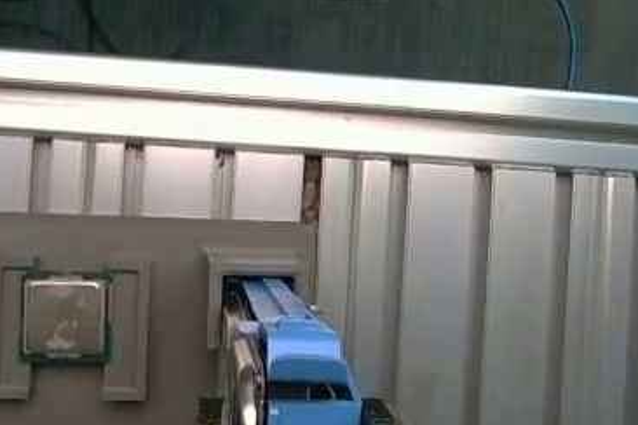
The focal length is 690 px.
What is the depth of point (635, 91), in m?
1.20
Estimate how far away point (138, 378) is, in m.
0.29
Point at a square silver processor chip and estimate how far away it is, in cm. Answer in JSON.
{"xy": [63, 303], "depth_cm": 28.1}
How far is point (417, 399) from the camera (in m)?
0.31
